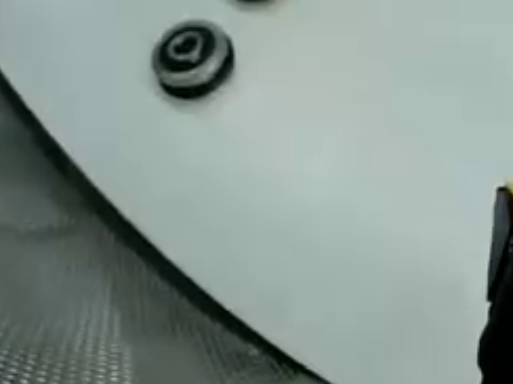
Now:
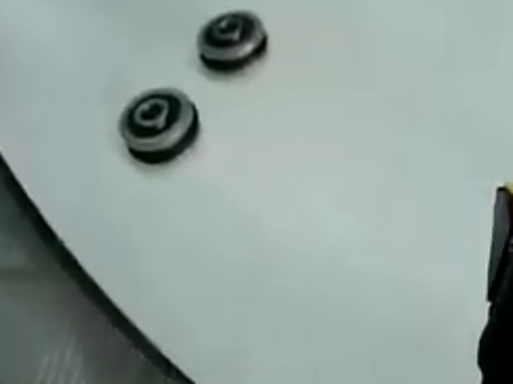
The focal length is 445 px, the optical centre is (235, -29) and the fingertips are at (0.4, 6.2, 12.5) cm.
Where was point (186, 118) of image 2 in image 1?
[220, 51]
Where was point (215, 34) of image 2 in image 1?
out of view
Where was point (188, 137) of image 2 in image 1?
[222, 71]
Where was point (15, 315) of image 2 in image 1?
[47, 275]
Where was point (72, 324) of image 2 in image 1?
[107, 275]
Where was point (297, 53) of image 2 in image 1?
out of view
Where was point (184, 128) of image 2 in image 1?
[219, 62]
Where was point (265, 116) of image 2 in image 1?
[299, 49]
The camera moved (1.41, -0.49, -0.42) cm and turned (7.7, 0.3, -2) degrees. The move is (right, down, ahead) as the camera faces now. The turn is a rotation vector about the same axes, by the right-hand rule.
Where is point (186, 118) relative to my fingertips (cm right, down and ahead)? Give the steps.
Same point in image 1: (220, 51)
Lens distortion: too large to triangulate
Depth by eye ≈ 21.9 cm
Right of the camera ≈ -2.5 cm
Down from the camera ≈ 7.6 cm
Offset = (right, down, depth) − fingertips = (-2.5, 7.6, 21.9) − (0.4, 6.2, 12.5) = (-2.9, 1.4, 9.4) cm
Would closing now pinch that exact spot? no
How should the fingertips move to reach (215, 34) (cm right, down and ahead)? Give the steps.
Same point in image 1: out of view, so can't triangulate
Depth by eye ≈ 26.8 cm
Right of the camera = (x − centre x) × depth ÷ focal length = (215 − 235) × 26.8 ÷ 445 = -1.2 cm
Down from the camera = (y − centre y) × depth ÷ focal length = (34 − (-29)) × 26.8 ÷ 445 = 3.8 cm
Offset = (right, down, depth) − fingertips = (-1.2, 3.8, 26.8) − (0.4, 6.2, 12.5) = (-1.6, -2.4, 14.3) cm
Would closing now pinch that exact spot? no
